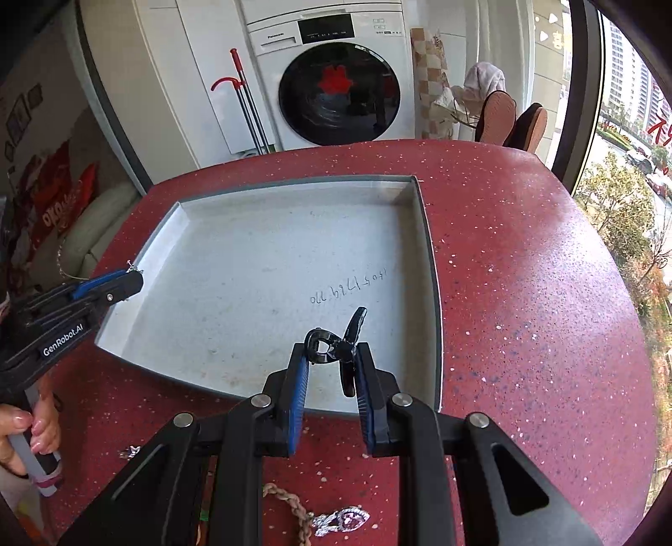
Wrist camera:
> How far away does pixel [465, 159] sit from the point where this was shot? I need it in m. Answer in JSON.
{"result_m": 0.291}
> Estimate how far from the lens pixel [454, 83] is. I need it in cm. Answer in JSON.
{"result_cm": 75.7}
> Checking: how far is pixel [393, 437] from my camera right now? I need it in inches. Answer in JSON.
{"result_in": 2.5}
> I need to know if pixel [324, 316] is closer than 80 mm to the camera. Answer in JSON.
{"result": false}
